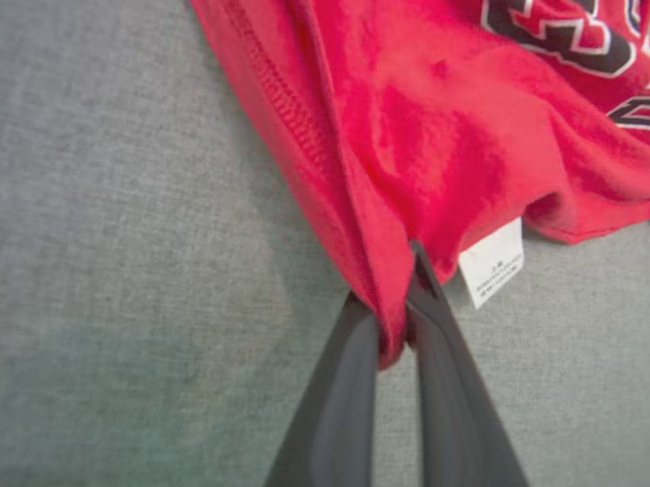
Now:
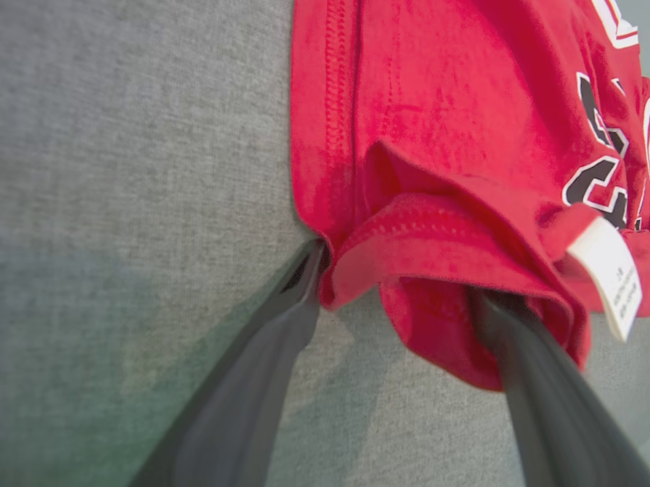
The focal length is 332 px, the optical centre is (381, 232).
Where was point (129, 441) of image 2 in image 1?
[286, 213]
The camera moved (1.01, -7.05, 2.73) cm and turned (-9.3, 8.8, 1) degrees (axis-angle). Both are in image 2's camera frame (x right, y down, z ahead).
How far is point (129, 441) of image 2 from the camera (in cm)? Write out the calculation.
In image 1: (286, 213)
Lens distortion: too large to triangulate
Estimated depth: about 7.2 cm
